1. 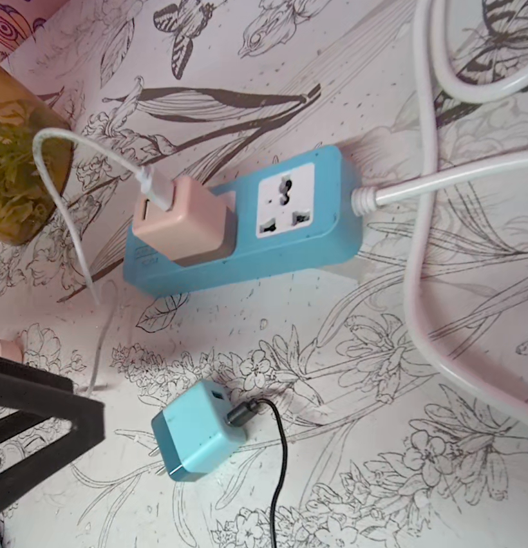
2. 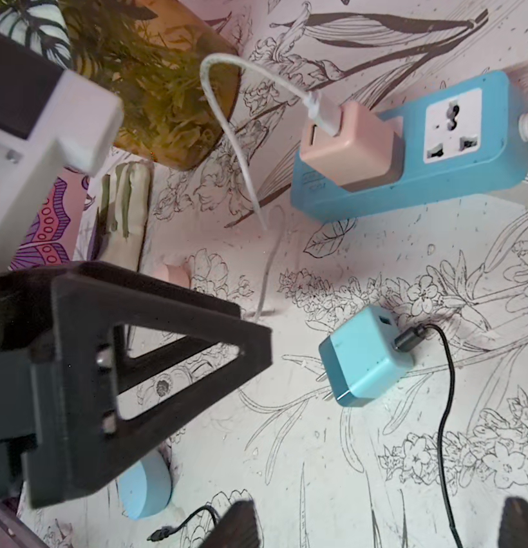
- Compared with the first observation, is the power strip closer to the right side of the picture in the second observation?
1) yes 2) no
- 1) yes
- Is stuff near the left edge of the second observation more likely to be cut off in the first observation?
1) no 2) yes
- 2) yes
